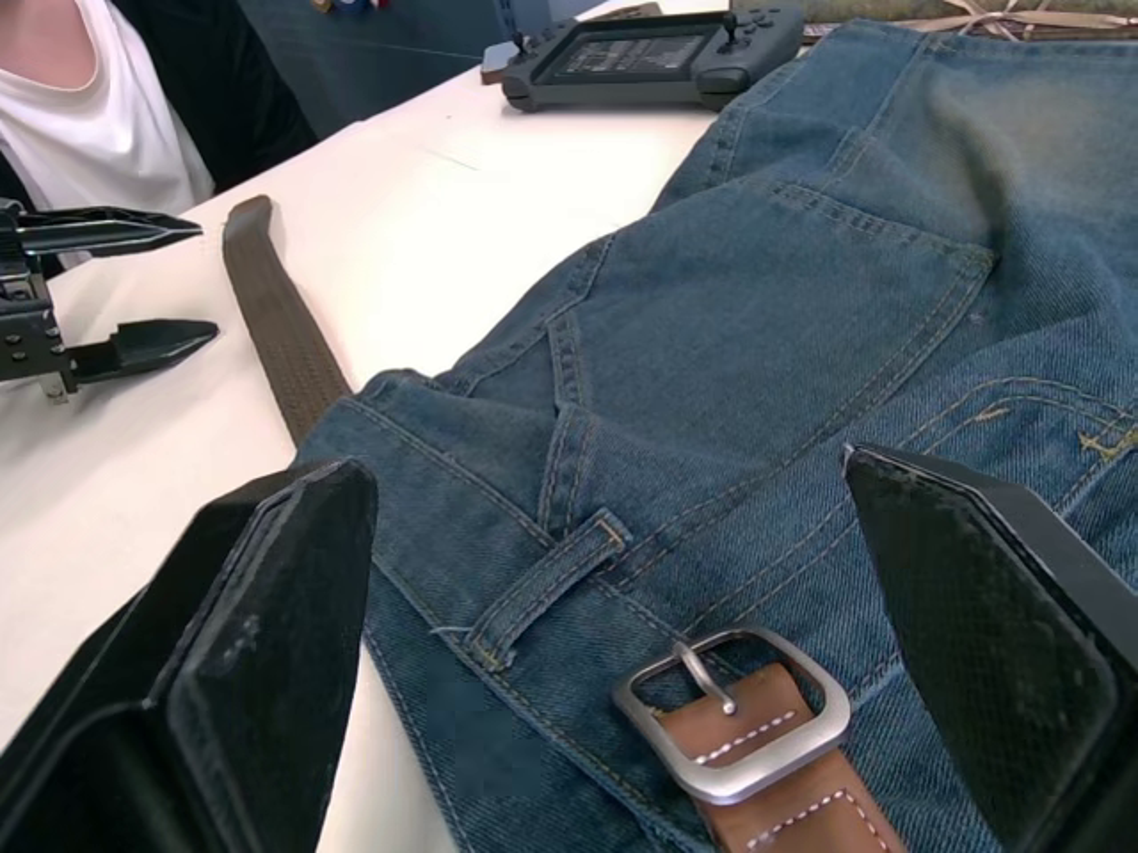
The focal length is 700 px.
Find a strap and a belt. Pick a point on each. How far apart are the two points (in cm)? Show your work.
Strap: at (306, 381), depth ≈ 30.2 cm
Belt: at (765, 772), depth ≈ 12.7 cm
Difference across the image ≈ 17.0 cm
Depth difference = 30.2 - 12.7 = 17.5 cm
Distance = sqrt(difference across the image^2 + depth difference^2) = sqrt(17.0^2 + 17.5^2) = 24.4 cm
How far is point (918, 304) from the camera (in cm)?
24.0
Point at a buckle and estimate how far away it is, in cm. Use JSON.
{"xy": [721, 786], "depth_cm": 12.7}
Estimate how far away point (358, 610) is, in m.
0.089
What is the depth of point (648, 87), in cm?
42.9
